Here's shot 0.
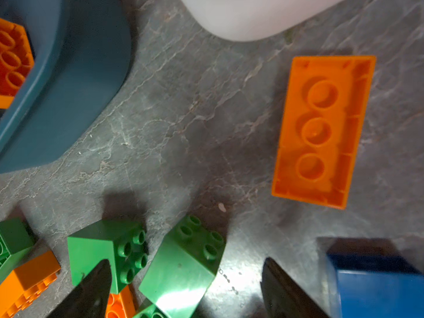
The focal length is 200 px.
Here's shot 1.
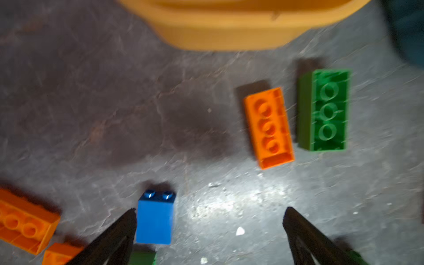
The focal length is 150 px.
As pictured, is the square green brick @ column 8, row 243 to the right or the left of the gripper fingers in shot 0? Left.
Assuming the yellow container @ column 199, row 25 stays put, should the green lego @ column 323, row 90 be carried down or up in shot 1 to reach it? Up.
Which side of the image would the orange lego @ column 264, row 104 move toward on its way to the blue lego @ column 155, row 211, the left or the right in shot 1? Left.
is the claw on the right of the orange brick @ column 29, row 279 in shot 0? Yes.
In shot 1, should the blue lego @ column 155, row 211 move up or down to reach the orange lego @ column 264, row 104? Up.
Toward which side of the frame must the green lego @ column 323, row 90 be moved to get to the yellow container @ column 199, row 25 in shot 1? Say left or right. Left.
